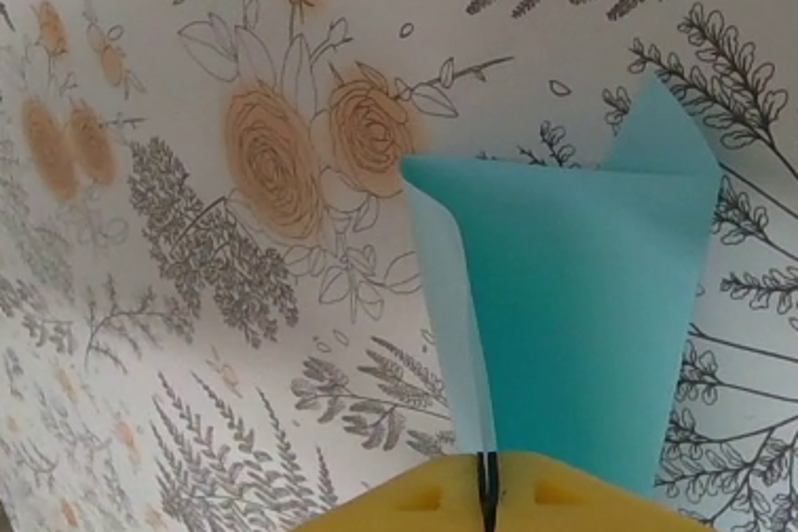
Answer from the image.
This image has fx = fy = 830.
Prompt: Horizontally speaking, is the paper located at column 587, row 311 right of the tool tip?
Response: Yes

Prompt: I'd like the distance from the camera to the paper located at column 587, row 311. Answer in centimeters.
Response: 15.0

